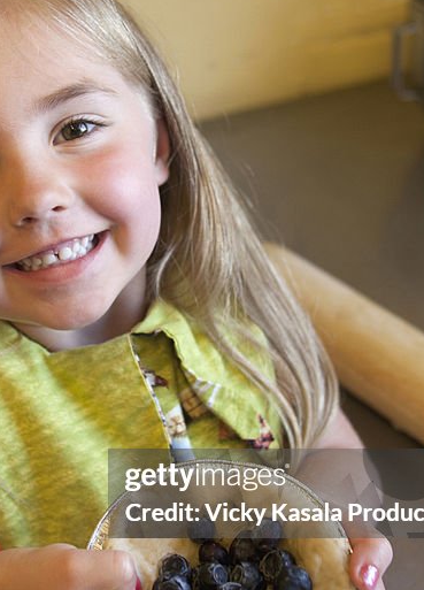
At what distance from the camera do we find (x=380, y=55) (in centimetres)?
156

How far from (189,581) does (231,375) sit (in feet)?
0.76

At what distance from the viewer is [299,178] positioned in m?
1.34

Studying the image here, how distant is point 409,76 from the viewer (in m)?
1.37

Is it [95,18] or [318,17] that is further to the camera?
[318,17]

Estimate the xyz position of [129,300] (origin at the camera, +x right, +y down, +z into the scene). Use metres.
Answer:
(-0.07, 0.00, 0.79)

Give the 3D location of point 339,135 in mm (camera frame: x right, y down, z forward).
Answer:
(196, -246, 1449)

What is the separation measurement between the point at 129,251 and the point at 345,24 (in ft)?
3.21

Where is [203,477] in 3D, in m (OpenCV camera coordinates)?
(-0.01, 0.12, 0.63)

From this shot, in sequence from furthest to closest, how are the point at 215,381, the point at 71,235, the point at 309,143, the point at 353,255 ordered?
the point at 309,143 > the point at 353,255 > the point at 215,381 > the point at 71,235

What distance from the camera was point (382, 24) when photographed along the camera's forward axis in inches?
60.8

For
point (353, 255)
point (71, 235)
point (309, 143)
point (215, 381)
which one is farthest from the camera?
point (309, 143)

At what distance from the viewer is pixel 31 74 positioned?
2.02 ft

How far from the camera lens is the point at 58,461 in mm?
724

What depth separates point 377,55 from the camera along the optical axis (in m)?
1.56

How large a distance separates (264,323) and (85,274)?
0.23 meters

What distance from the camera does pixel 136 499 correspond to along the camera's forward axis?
0.61 metres

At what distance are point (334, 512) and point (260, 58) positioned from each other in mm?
1020

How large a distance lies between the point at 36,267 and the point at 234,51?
91 centimetres

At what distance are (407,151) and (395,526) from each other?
2.46 ft

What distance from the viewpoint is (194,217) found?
30.4 inches

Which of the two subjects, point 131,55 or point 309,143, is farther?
point 309,143

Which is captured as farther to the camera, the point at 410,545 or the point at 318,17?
the point at 318,17
